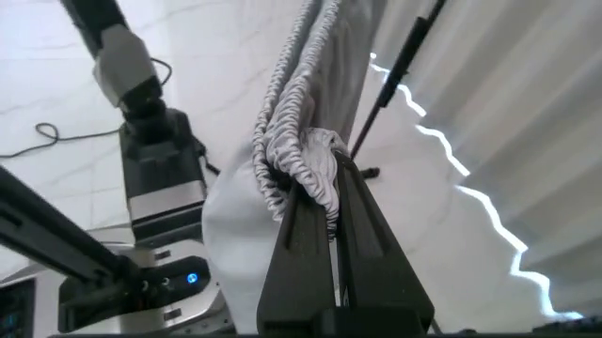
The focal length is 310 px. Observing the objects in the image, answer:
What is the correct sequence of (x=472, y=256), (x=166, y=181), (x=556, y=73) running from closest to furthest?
(x=166, y=181) < (x=556, y=73) < (x=472, y=256)

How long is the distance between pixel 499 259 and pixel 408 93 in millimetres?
987

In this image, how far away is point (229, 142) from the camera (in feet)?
4.420

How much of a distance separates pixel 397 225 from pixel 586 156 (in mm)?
685

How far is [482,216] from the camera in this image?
1.368 metres

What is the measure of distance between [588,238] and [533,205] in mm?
209

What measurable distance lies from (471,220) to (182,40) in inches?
67.46

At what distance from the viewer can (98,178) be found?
113.8 cm

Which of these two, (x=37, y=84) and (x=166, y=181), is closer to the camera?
(x=166, y=181)

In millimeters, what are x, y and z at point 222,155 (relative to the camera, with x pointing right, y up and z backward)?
(-329, 64, -1304)

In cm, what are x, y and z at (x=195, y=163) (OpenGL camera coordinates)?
(-21.7, 1.4, -63.3)

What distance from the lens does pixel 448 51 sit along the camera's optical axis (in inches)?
56.96

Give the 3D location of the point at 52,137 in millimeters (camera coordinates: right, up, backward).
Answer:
(-991, 132, -1199)

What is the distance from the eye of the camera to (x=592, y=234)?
102.2 cm

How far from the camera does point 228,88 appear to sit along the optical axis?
1.520 m

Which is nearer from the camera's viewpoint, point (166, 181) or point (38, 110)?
point (166, 181)

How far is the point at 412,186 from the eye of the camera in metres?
1.411

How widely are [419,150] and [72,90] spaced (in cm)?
167.3

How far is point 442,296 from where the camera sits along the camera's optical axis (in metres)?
1.121

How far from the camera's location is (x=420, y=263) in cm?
118.7

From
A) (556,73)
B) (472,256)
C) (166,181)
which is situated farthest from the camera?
(472,256)

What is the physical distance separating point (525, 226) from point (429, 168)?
45.8 cm

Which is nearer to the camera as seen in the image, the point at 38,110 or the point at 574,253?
the point at 574,253
